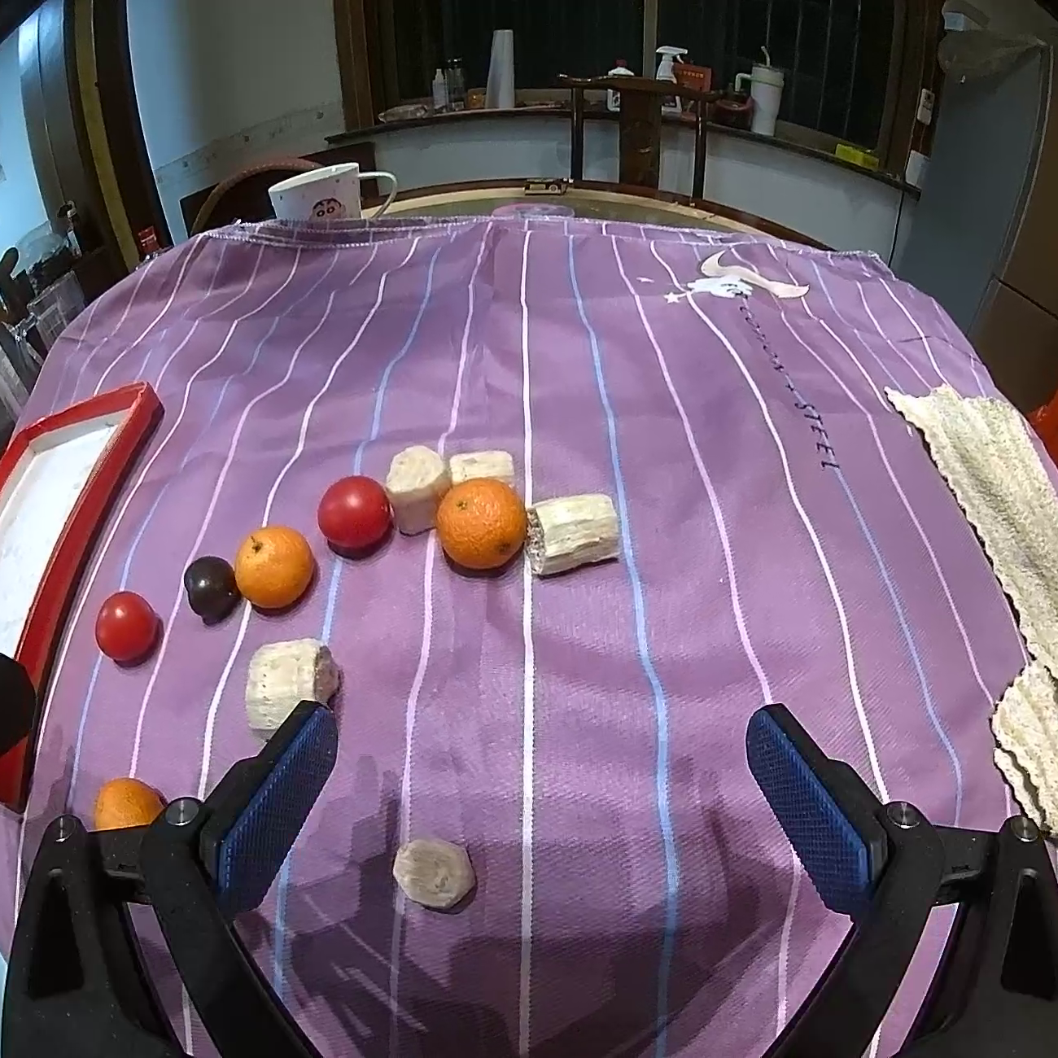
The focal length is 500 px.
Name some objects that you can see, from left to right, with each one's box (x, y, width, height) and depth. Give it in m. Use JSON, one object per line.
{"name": "red tomato", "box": [95, 591, 65, 73], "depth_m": 0.164}
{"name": "dark purple round fruit", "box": [184, 556, 58, 69], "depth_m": 0.180}
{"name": "orange fruit", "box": [234, 526, 81, 84], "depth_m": 0.178}
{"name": "white corn cob piece", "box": [245, 638, 95, 100], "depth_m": 0.146}
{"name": "white mug", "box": [269, 162, 129, 59], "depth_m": 0.370}
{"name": "red tomato", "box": [317, 475, 75, 77], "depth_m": 0.195}
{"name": "white corn cob piece", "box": [385, 445, 65, 90], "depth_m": 0.198}
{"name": "white corn cob piece", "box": [392, 838, 84, 72], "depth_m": 0.122}
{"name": "orange fruit", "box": [435, 479, 92, 91], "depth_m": 0.185}
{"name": "white corn cob piece", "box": [449, 450, 67, 38], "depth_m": 0.213}
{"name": "white corn cob piece", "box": [527, 494, 92, 82], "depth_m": 0.190}

